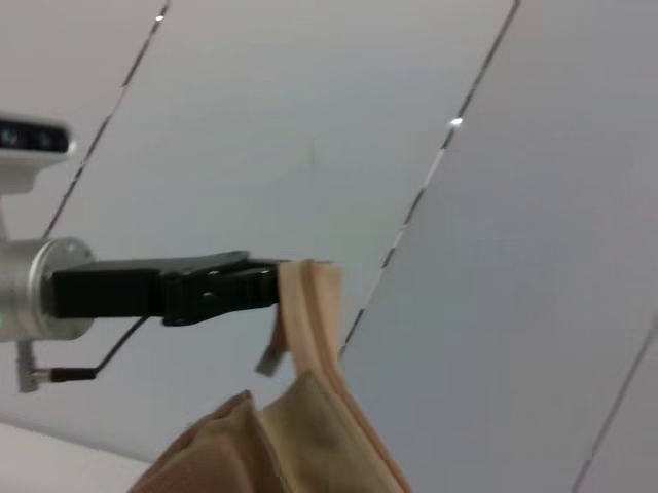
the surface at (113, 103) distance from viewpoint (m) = 0.68
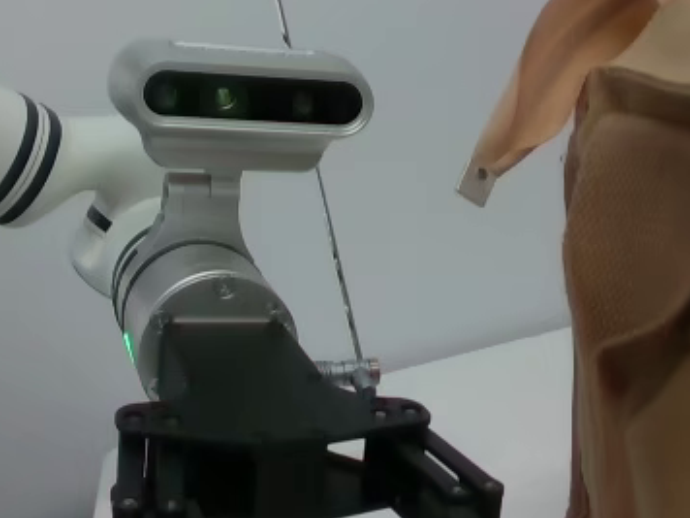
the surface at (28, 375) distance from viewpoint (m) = 0.83
